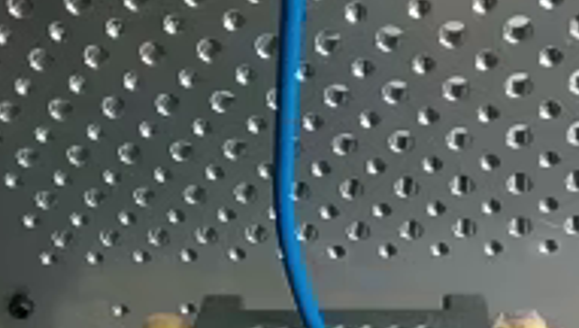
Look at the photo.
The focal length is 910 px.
(1) Which of pixel [153, 135] and pixel [516, 4] is at the front, depth-wise?
Solution: Pixel [516, 4] is the nearer one.
(2) Quick check: how far is pixel [13, 162] from pixel [562, 296]?
Solution: About 21.5 cm.
(3) What is the true 3D distance from pixel [153, 135] to pixel [328, 159]?
Solution: My estimate is 6.4 cm.
(4) How far do you reckon pixel [516, 4] is from pixel [174, 141]?
Solution: About 12.9 cm, straight-line.
(5) Assess if pixel [13, 162] is at a larger distance from the camera than pixel [459, 34].
Solution: Yes.
